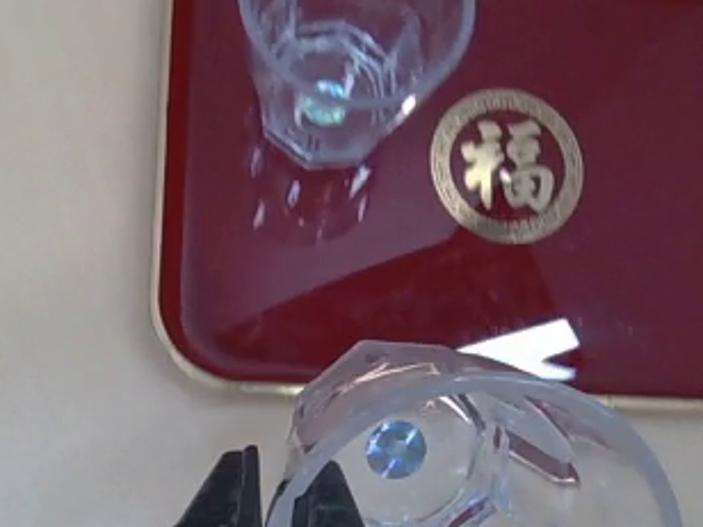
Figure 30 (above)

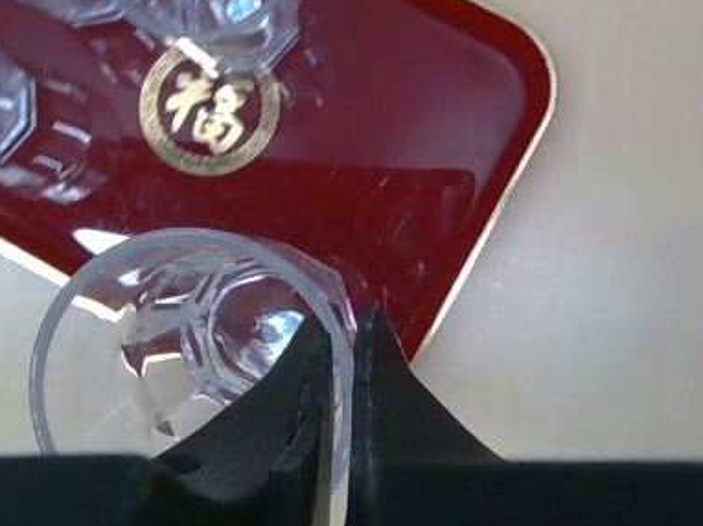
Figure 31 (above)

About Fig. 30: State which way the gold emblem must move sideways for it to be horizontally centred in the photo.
left
